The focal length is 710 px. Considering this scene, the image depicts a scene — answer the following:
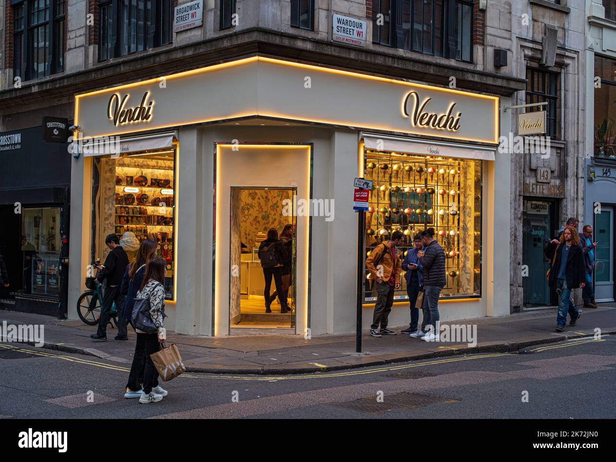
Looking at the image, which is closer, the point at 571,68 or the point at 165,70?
the point at 165,70

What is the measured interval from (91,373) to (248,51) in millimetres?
6513

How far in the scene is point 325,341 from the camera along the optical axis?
13180mm

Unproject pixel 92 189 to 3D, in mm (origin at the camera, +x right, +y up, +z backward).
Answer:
(-5154, 997, -16892)

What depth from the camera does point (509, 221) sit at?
17280 millimetres

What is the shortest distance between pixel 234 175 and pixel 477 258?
657cm

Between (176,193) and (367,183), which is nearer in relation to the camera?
(367,183)

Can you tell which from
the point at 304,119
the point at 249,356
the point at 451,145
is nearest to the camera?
the point at 249,356

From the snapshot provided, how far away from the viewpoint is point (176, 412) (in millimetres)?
7731

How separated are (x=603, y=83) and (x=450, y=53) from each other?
6.13 m

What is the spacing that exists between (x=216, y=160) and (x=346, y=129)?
8.81 ft

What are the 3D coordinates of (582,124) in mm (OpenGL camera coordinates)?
(7464, 2879, -19216)

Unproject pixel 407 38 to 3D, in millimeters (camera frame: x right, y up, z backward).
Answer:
(2212, 4290, -15812)

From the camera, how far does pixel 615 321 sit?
15841mm

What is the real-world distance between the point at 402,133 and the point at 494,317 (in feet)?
16.8

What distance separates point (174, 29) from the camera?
1477 cm

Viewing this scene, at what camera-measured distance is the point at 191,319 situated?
14.0 m

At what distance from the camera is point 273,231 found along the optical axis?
1600 centimetres

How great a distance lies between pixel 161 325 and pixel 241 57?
6712 mm

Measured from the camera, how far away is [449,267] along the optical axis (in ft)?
55.4

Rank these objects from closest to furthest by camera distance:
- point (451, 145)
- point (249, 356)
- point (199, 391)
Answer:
point (199, 391) → point (249, 356) → point (451, 145)

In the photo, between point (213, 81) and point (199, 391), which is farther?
point (213, 81)

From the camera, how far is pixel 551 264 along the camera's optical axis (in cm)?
1512
